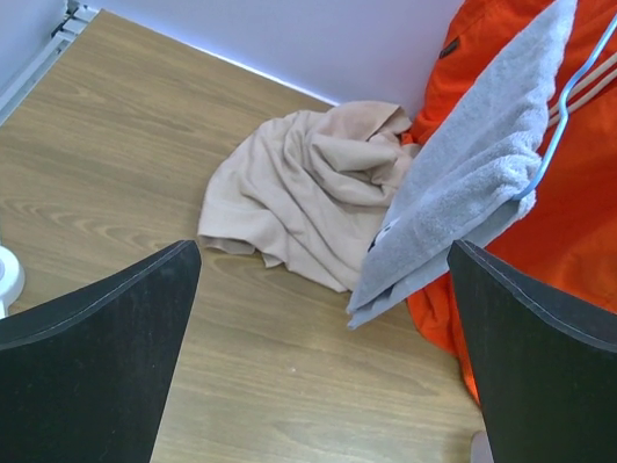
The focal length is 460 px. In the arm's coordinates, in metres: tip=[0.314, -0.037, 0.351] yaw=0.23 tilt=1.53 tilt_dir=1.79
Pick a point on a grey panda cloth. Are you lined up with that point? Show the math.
Grey panda cloth: pixel (479, 160)
Where the gripper would land if lowered vertically: (180, 431)
Offset right in the image ≈ 0.131 m
Offset up in the image ≈ 0.130 m
Image right, in the arm's axes = (cos(yaw), sin(yaw)) = (cos(0.23), sin(0.23)) = (0.974, 0.228)
Image up, in the arm's axes = (-sin(yaw), cos(yaw)) = (-0.228, 0.974)
Move = offset right × image right + offset up × image up = 0.131 × (0.974, 0.228) + 0.130 × (-0.228, 0.974) = (0.098, 0.156) m
Goal = tip + move = (0.314, -0.037) + (0.098, 0.156) = (0.412, 0.119) m
Distance to move = √(0.098² + 0.156²) = 0.184 m
Lined up (within 0.02 m)? 0.184 ≥ 0.02, so no
